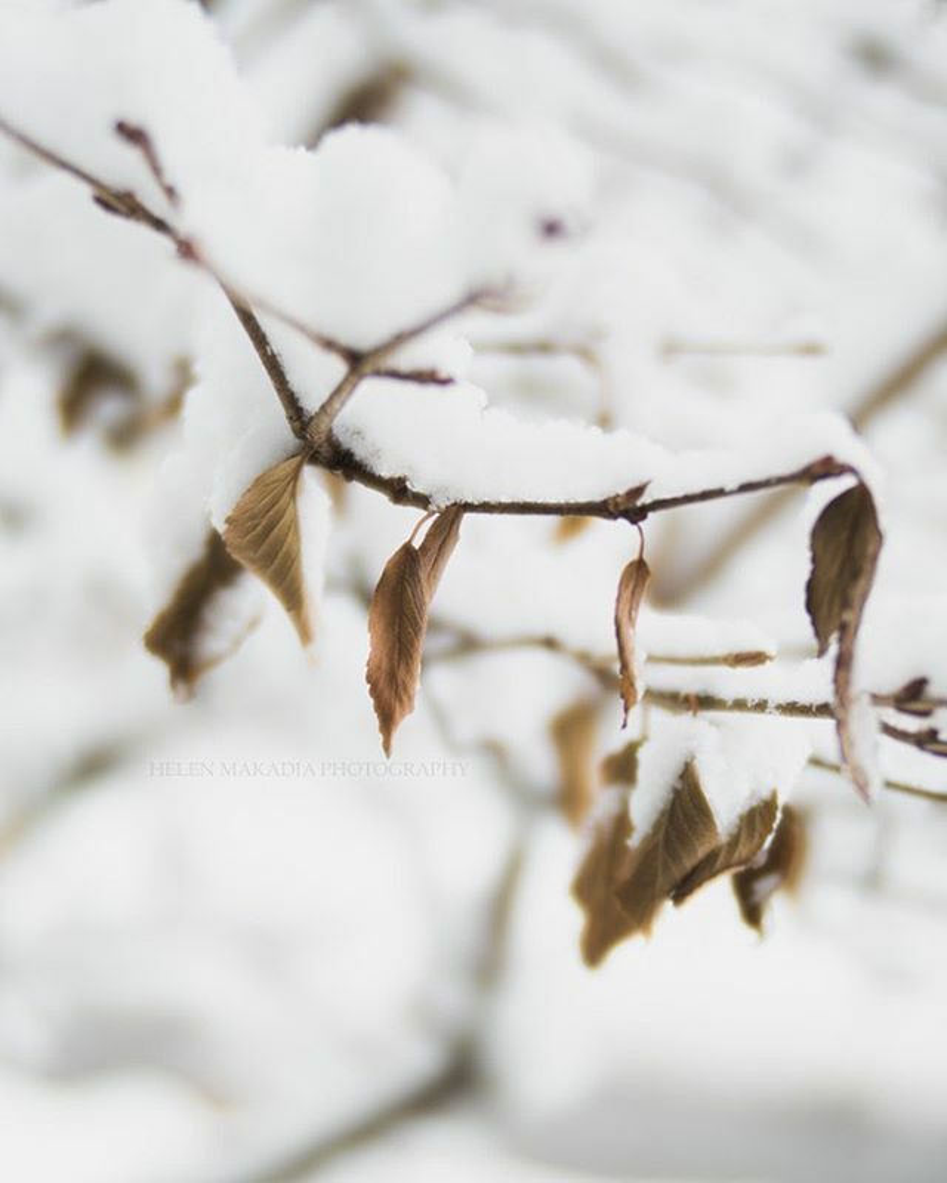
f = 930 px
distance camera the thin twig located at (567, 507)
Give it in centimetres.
Around 21 centimetres.
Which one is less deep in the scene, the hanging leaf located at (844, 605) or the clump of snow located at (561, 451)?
The hanging leaf is closer.
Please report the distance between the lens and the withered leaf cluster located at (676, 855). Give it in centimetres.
24 centimetres from the camera.
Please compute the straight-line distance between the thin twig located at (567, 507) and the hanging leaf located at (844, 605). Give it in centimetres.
About 6 centimetres, straight-line.
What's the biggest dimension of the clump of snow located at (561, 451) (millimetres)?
123 millimetres or so.
